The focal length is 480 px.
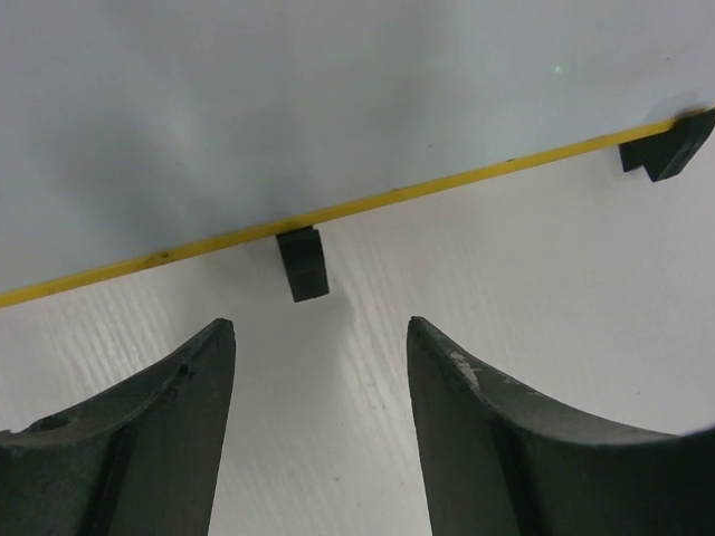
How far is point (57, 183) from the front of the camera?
10.8cm

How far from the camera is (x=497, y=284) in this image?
0.665 feet

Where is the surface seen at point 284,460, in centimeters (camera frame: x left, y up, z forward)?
(2.8, -7.3, 18.0)

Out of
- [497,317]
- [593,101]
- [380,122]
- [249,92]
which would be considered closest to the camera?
[249,92]

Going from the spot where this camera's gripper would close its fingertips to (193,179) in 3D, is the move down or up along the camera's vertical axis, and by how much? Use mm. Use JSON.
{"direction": "up", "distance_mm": 42}

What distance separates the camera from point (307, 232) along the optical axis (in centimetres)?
15.2

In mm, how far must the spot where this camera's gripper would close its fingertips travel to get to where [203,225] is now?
47

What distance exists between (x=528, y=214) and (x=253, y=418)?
0.138 meters

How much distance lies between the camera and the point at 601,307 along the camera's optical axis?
217 mm

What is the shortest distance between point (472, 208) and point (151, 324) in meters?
0.131

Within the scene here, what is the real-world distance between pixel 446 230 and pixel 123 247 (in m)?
0.120

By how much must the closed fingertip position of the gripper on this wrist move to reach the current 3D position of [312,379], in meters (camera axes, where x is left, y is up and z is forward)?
(0.006, -0.023, 0.034)

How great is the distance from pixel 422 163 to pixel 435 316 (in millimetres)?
70

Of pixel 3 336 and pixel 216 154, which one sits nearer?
pixel 216 154

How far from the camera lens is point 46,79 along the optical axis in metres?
0.090

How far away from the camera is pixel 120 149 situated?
0.107 m

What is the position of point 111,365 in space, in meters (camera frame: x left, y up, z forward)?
(0.087, -0.034, 0.164)

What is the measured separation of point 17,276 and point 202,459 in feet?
0.254

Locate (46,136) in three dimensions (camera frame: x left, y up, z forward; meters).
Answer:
(0.067, 0.028, 0.099)

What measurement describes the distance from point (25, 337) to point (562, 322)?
20.8 centimetres

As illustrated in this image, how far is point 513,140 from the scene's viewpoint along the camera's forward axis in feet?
0.512

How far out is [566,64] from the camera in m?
0.135

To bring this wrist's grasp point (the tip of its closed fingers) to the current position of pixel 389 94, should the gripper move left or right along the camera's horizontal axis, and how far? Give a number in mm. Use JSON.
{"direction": "right", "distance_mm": 20}

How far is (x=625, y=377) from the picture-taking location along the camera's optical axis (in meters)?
0.221

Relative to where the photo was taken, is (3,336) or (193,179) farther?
(3,336)

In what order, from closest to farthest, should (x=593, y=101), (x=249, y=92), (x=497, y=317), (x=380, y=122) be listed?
1. (x=249, y=92)
2. (x=380, y=122)
3. (x=593, y=101)
4. (x=497, y=317)

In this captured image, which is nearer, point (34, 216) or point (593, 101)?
point (34, 216)
